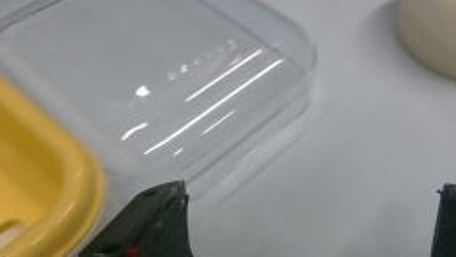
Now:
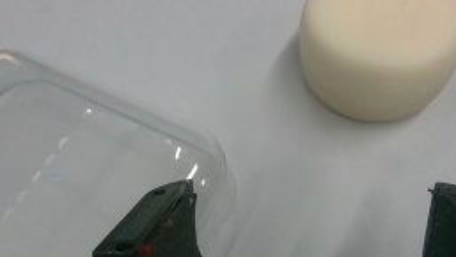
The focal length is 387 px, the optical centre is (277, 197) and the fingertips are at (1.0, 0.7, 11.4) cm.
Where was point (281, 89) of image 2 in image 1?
[374, 34]
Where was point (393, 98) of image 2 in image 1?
out of view
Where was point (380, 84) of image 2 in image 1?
out of view
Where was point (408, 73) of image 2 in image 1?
out of view
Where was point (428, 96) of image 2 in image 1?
out of view
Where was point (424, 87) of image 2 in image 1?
out of view
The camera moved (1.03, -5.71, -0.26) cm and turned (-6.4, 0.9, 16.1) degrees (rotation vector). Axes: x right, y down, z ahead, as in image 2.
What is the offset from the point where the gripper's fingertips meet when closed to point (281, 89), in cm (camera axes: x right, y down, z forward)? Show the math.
Same point in image 1: (374, 34)
Lens distortion: small
Corrected for the turn = (374, 34) rotated by (6.4, -0.9, -16.1) degrees = (315, -40)
Shift in y = -40 - 89 = -129 px
Pixels from centre = -40 - 197 = -237 px
Depth = (focal length * move down - pixels from centre * move ahead) / shift = (387 * (-5.71) - (-237) * (-0.26)) / (-129) = (-2209.77 - 61.62) / (-129) = -2271.39 / (-129) = 17.6 cm
Right of the camera = (x - centre x) * depth / focal length = (281 - 277) * 17.6 / 387 = 0.2 cm
Down from the camera = (y - centre y) * depth / focal length = (89 - 197) * 17.6 / 387 = -4.9 cm
Offset = (right, down, depth) - fingertips = (0.2, -4.9, 17.6) - (1.0, 0.7, 11.4) = (-0.8, -5.6, 6.2) cm
Would the fingertips close on that exact spot? no
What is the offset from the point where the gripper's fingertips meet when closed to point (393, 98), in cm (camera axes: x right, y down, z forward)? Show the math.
Same point in image 1: out of view, so can't triangulate
Depth by eye: about 14.3 cm
Right of the camera = (x - centre x) * depth / focal length = (393 - 277) * 14.3 / 387 = 4.3 cm
Down from the camera = (y - centre y) * depth / focal length = (98 - 197) * 14.3 / 387 = -3.7 cm
Offset = (right, down, depth) - fingertips = (4.3, -3.7, 14.3) - (1.0, 0.7, 11.4) = (3.3, -4.4, 2.9) cm
Would the fingertips close on that exact spot? no
